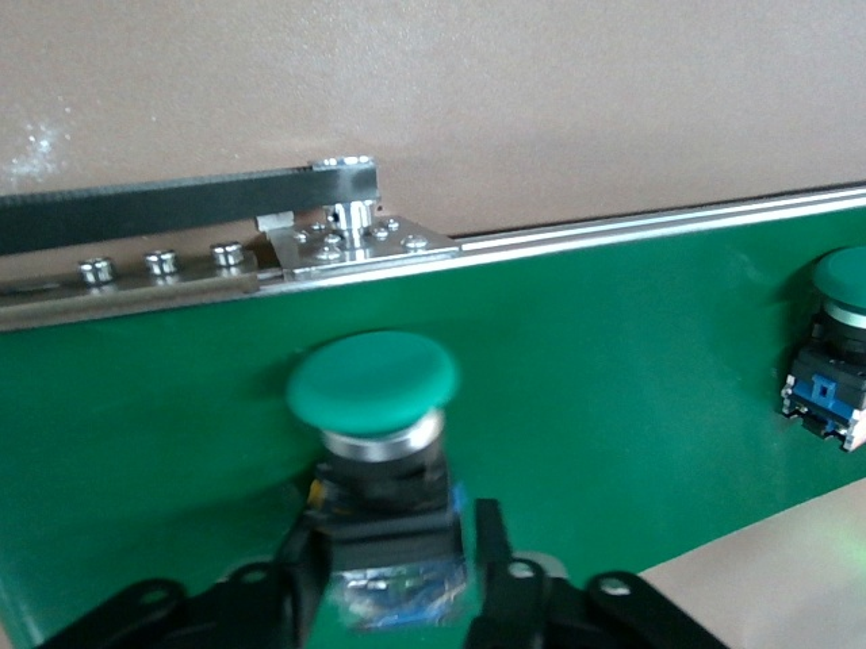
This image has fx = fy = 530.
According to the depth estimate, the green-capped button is 13 cm from the camera.
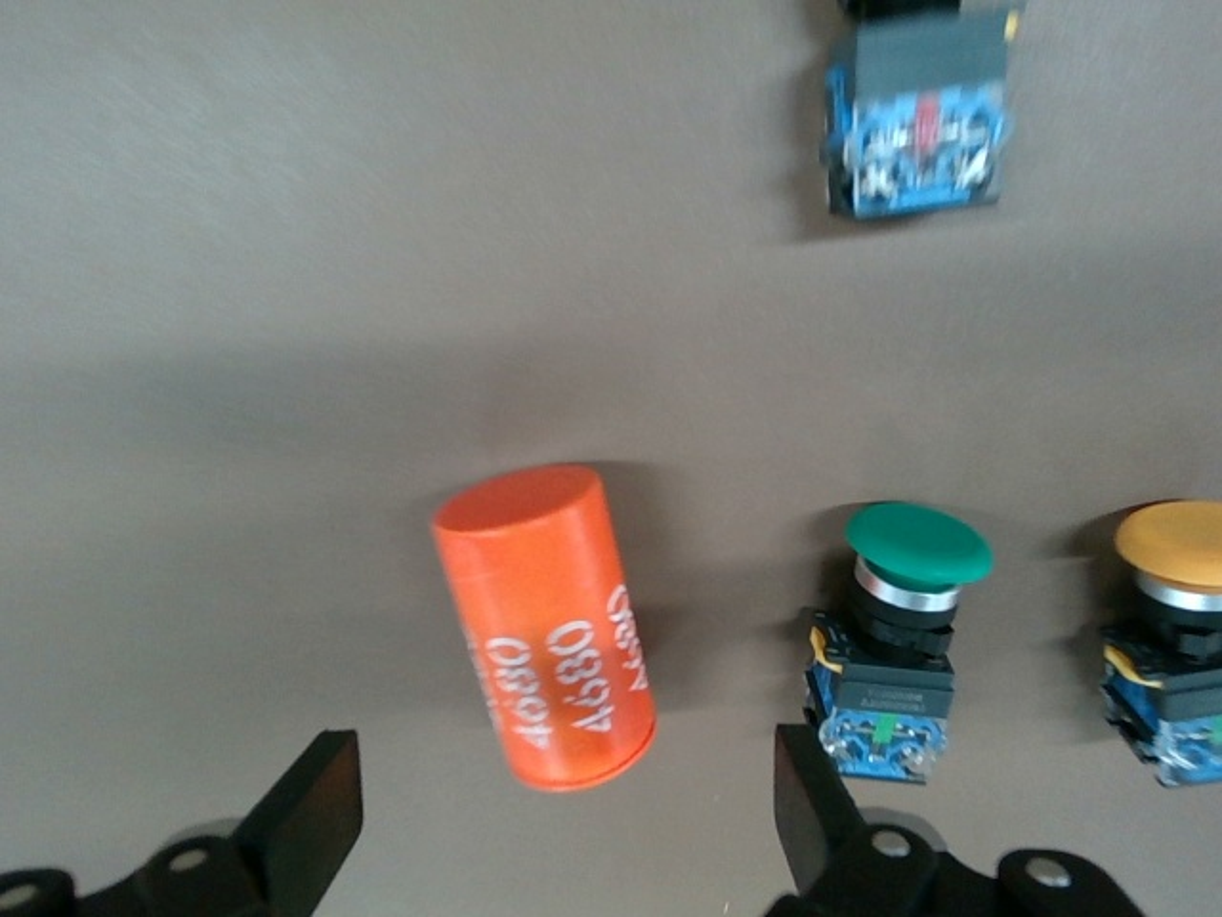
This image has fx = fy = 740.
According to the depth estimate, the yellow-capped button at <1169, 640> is 21 cm from the camera.
